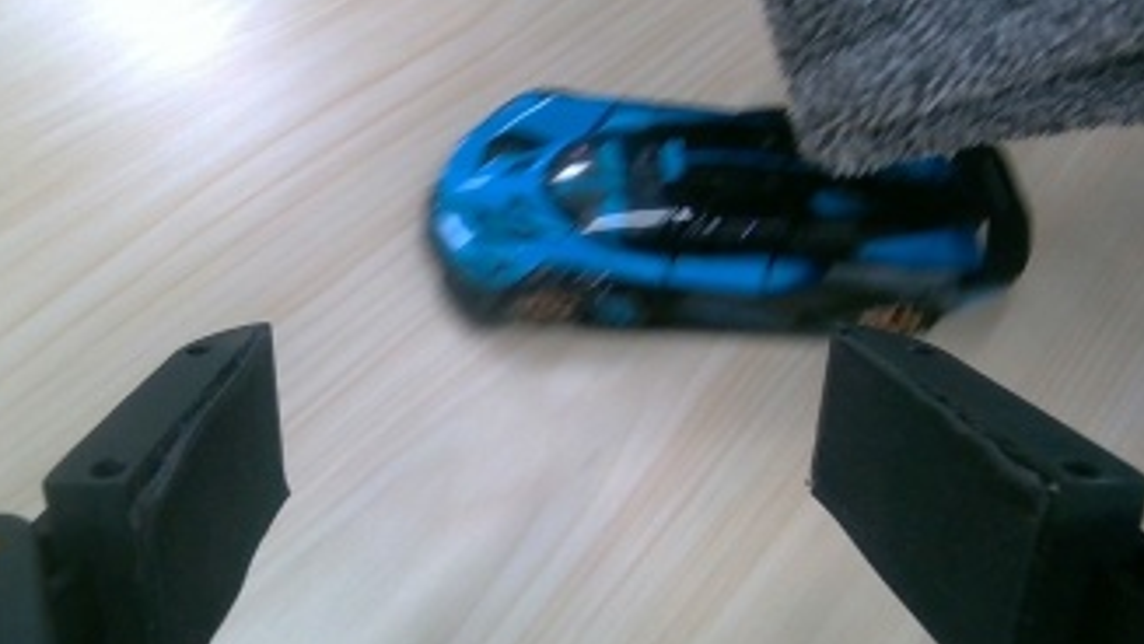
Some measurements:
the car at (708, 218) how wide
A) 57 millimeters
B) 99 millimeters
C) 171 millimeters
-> A)
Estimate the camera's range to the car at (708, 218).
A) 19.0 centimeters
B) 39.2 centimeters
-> A)
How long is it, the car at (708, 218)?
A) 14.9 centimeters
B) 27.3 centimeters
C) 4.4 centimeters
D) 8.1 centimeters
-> A)
